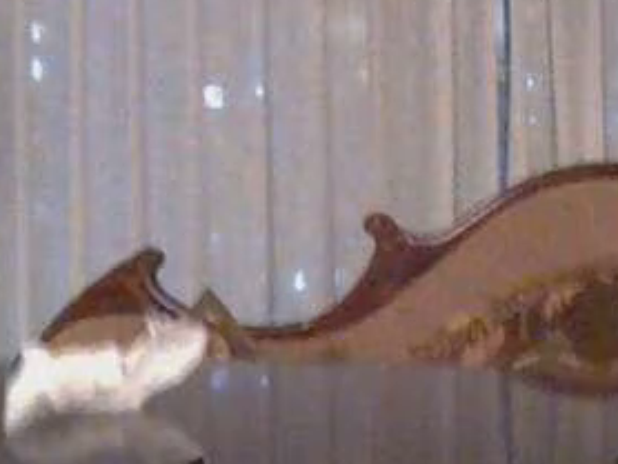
As for point column 612, row 291 and point column 101, row 34, the farther away is point column 101, row 34.
In camera coordinates, point column 161, row 120 has a depth of 2.79m.
Relative to the camera, point column 250, row 41 sits at a depth of 2.74m.
The range from the camera to point column 12, row 9 is 2.89m.
The distance from point column 250, row 41 to point column 427, row 314 is 1.18m.
